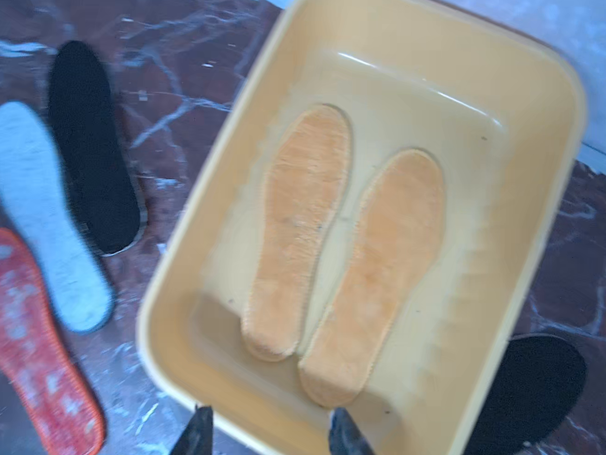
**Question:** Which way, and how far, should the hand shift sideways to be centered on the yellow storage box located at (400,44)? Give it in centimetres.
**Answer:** 12.0 cm right

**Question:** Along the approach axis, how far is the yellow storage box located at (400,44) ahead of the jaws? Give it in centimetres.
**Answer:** about 27.2 cm

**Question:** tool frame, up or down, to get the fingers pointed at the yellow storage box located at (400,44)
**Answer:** up

